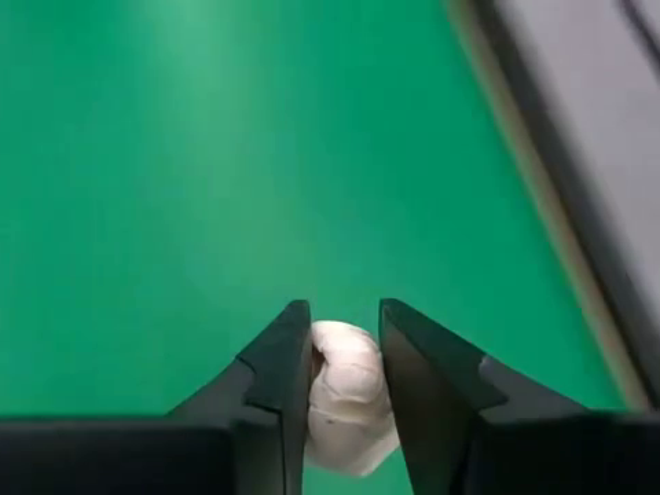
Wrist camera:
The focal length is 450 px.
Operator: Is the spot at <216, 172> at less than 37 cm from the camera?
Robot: yes
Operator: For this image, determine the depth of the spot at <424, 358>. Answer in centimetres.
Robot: Depth: 7.7 cm.
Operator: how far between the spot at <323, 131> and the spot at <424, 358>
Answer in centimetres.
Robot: My estimate is 25.1 cm.
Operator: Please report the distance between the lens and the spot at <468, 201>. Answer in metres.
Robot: The spot at <468, 201> sits about 0.310 m away.
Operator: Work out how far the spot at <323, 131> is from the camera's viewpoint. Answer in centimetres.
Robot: Depth: 30.6 cm.
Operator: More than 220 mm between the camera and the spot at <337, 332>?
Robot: no
